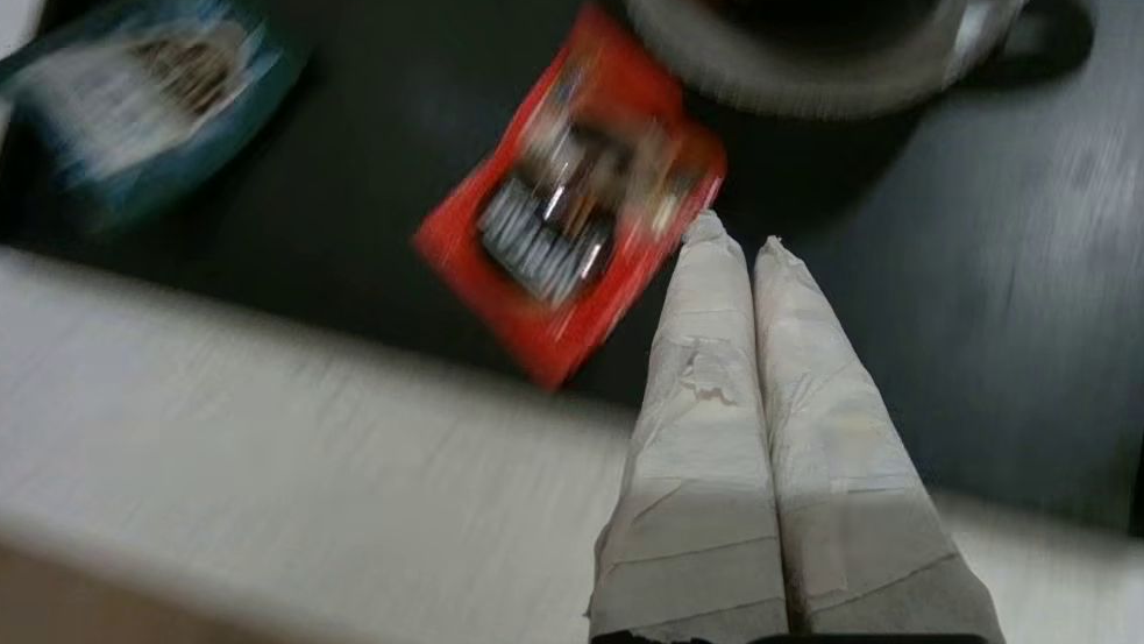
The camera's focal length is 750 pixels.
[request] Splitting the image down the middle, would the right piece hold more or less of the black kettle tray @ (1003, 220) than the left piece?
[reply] more
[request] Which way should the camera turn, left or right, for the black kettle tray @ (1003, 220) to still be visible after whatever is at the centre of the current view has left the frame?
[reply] right
